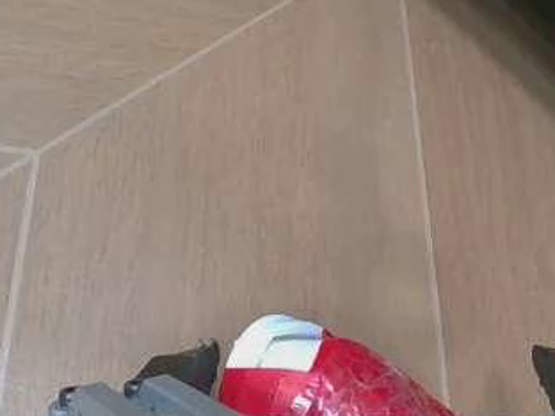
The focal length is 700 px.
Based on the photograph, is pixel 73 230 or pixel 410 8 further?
pixel 410 8

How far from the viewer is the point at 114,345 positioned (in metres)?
0.225

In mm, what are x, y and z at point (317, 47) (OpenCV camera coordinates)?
(18, -71, 304)

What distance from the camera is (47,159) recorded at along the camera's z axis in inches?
9.62

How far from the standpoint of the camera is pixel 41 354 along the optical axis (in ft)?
0.713

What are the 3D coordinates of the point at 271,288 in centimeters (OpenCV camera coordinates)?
(-0.2, 2.9, 24.9)

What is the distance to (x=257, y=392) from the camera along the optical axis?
19.2 cm

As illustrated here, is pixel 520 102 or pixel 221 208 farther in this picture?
pixel 520 102

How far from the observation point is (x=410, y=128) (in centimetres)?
29.9

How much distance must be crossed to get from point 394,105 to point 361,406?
0.498 feet

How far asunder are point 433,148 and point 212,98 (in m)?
0.097

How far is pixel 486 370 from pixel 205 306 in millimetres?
107

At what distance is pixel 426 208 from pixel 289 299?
7.4 cm

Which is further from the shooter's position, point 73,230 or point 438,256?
point 438,256

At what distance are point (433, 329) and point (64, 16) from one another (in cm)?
18.4

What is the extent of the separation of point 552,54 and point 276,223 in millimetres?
187

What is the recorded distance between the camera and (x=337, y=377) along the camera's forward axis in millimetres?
193

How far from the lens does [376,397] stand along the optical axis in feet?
0.636

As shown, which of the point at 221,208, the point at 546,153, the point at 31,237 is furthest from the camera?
the point at 546,153

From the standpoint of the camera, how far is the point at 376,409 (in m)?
0.192

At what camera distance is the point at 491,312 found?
0.872 feet

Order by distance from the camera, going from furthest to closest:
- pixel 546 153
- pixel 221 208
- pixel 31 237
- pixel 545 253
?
1. pixel 546 153
2. pixel 545 253
3. pixel 221 208
4. pixel 31 237

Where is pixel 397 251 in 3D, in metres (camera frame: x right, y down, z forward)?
(0.047, 0.017, 0.268)
